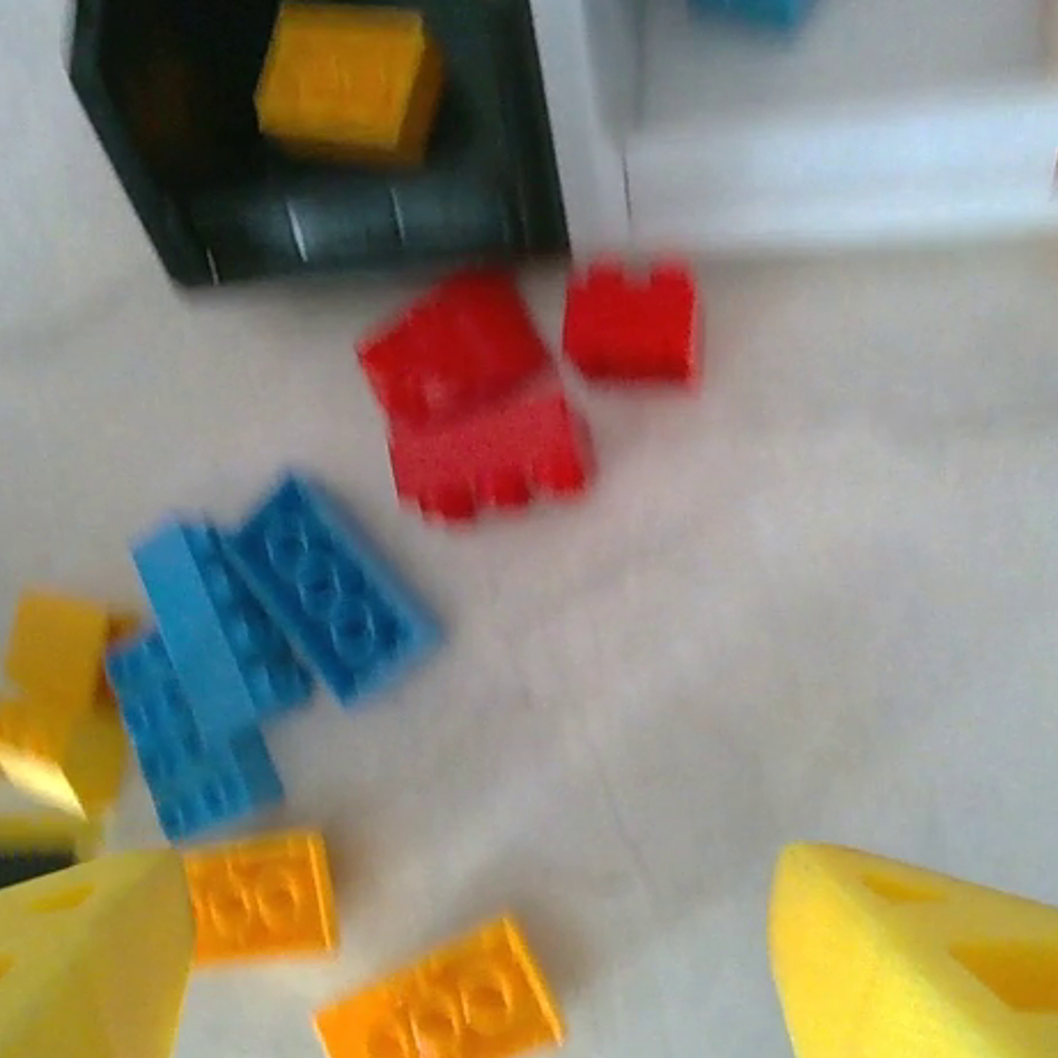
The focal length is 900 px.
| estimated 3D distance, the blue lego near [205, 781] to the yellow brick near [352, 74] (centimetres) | 20.9 |
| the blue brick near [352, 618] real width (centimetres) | 3.4 |
